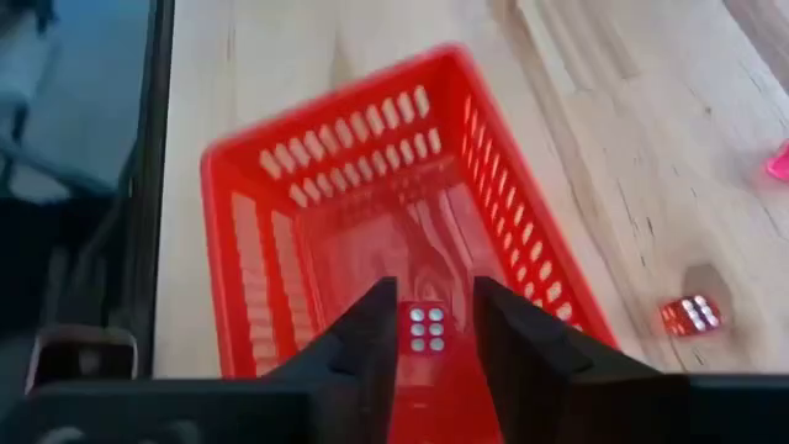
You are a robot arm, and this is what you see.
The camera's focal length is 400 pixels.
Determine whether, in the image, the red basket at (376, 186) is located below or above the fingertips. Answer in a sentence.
In the image, the red basket at (376, 186) is above the fingertips.
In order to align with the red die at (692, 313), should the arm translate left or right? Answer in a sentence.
Aligning the TCP with the red die at (692, 313) requires a shift to the right.
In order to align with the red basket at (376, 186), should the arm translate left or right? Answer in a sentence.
Aligning the TCP with the red basket requires a shift to the left.
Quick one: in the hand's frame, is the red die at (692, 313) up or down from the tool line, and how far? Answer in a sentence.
The up/down offset of the red die at (692, 313) from the tool axis, in the gripper frame, is 2.5 cm down.
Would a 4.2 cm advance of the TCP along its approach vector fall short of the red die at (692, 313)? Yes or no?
no
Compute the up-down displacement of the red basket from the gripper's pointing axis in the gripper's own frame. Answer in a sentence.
In the wrist view, the vertical jog that puts the tool tip in line with the red basket is 0.2 cm up.
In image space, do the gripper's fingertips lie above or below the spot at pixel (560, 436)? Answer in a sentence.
In the camera image, the gripper's fingertips are above the spot at pixel (560, 436).
